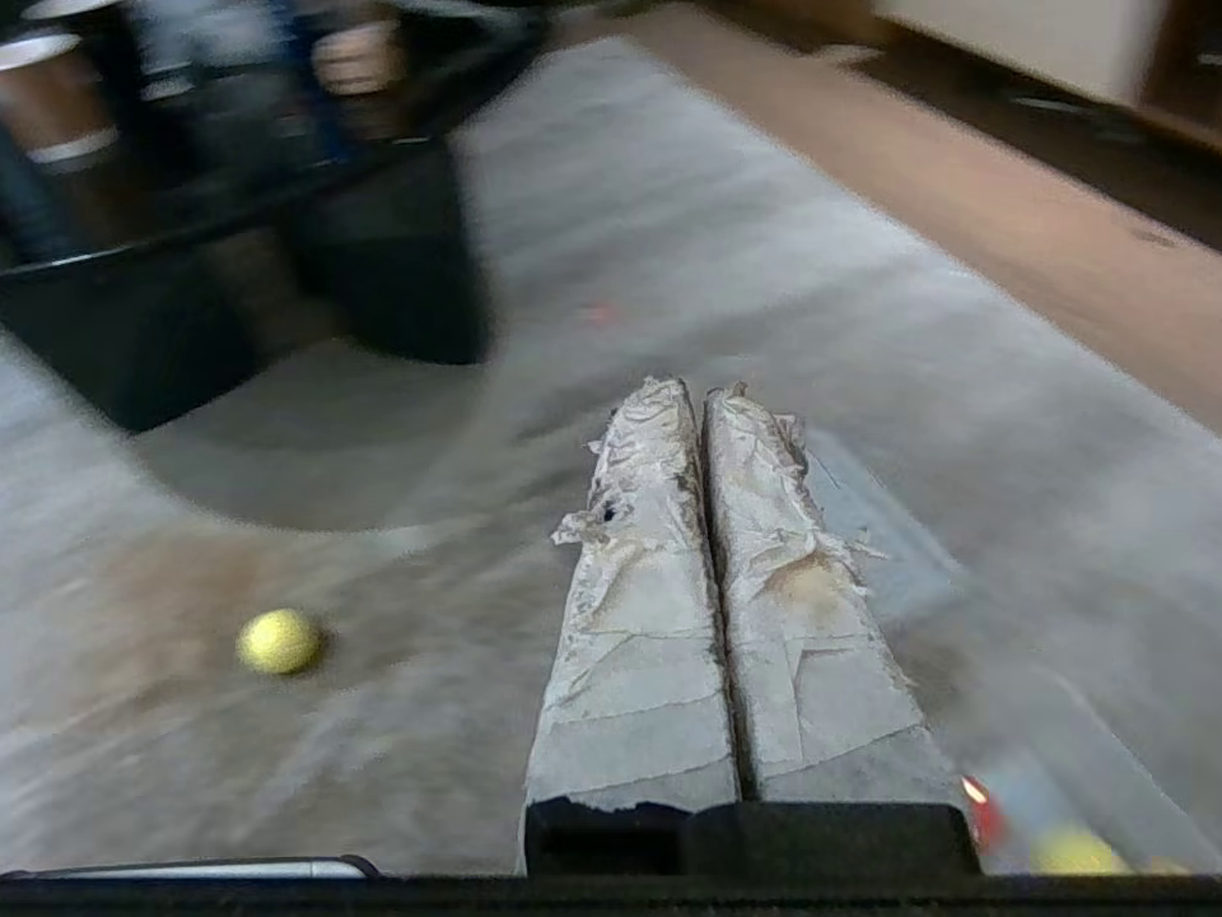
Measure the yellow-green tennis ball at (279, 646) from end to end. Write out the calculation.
True size ≈ 6.6 cm
Edge pixels: (279, 610), (279, 674)
Apparent size = 674 − 610 = 64 px
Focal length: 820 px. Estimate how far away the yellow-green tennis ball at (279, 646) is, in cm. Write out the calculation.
Distance = focal length × true size / apparent size = 820 × 6.6 / 64 = 84.6 cm
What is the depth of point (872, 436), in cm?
101.9
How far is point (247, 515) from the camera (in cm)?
106.0
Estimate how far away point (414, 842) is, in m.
0.744
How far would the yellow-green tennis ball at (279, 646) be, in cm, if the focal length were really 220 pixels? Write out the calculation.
Distance = focal length × true size / apparent size = 220 × 6.6 / 64 = 22.7 cm
